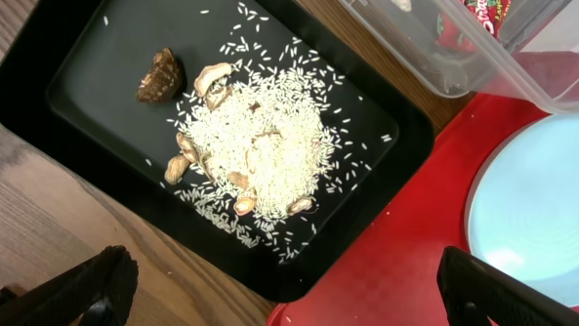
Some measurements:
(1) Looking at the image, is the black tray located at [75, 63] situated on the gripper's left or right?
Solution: left
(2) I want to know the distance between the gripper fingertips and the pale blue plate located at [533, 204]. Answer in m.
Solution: 0.292 m
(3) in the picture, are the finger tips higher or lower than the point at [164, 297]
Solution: higher
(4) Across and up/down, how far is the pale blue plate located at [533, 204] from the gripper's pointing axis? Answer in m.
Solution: right by 0.223 m, down by 0.095 m
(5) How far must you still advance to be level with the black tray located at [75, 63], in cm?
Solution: 17.8 cm
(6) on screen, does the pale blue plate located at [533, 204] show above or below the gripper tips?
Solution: above
